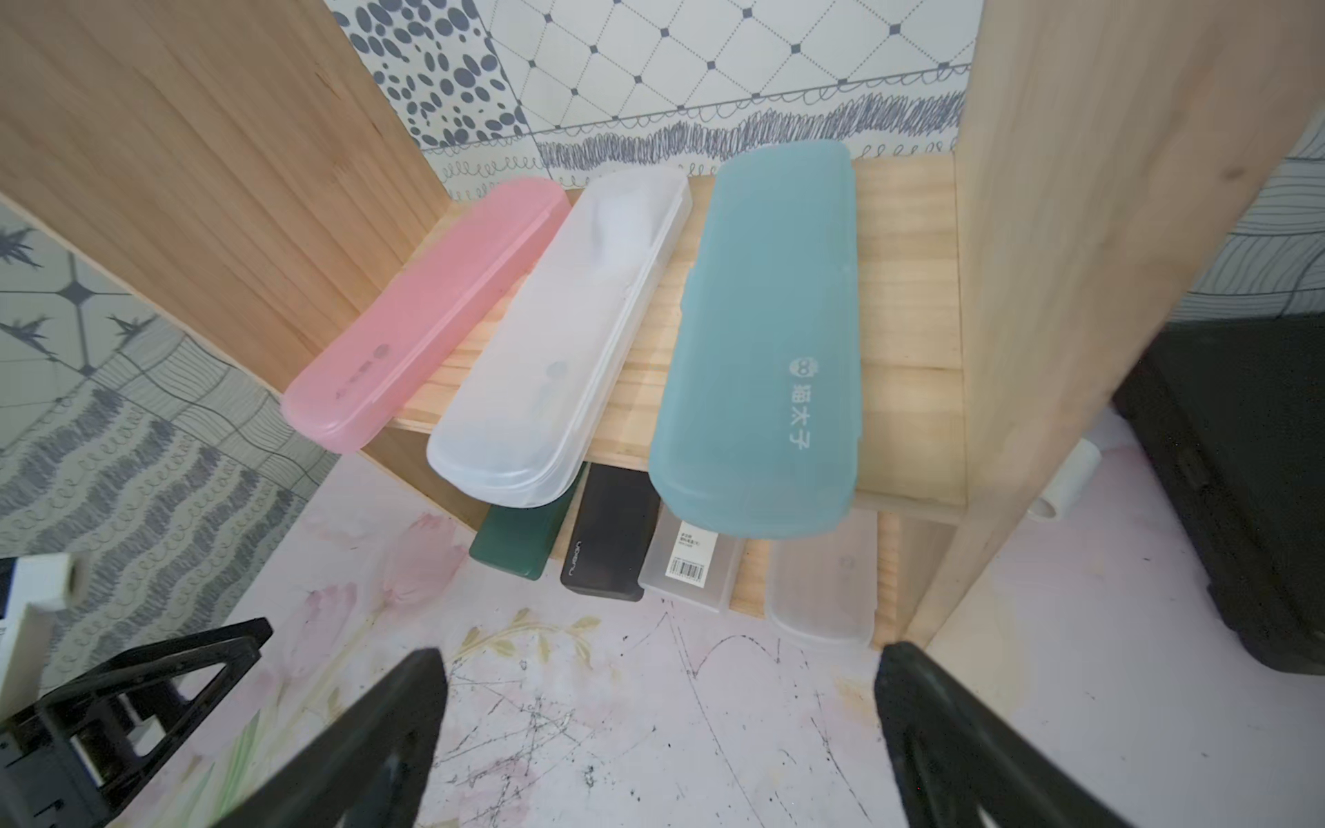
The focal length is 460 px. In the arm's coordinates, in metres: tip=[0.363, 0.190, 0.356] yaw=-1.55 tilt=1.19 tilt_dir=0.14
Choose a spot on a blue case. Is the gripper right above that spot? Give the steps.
Blue case: at (760, 359)
Spot straight below the gripper: (786, 786)
Gap right in the picture ≈ 0.032 m, after correcting for the viewing angle (in raw pixels, the point is left of the landing spot)
Gap up in the picture ≈ 0.109 m
Picture right, in the arm's axes = (cos(yaw), sin(yaw)) = (cos(-1.55), sin(-1.55)) = (0.021, -1.000)
Picture up, in the arm's axes = (-sin(yaw), cos(yaw)) = (1.000, 0.021)
Move = gap right * picture right + gap up * picture up = 0.032 * (0.021, -1.000) + 0.109 * (1.000, 0.021) = (0.110, -0.030) m
New position = tip + move = (0.363, 0.190) + (0.110, -0.030) = (0.473, 0.160) m
Length of the move = sqrt(0.110^2 + (-0.030)^2) = 0.114 m
Lined up (within 0.02 m)? 0.114 >= 0.02, so no
